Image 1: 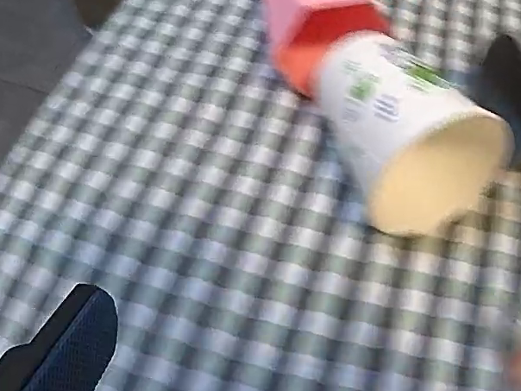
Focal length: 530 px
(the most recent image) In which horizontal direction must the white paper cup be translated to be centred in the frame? Left
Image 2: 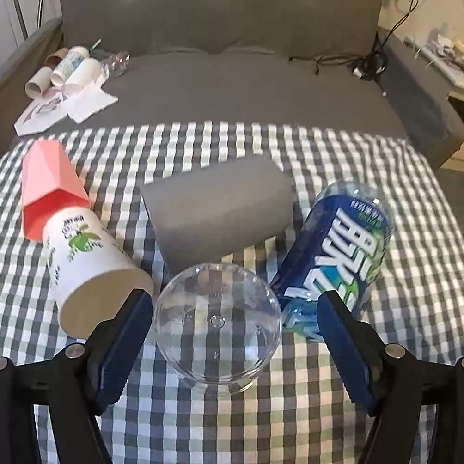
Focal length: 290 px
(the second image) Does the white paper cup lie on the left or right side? Left
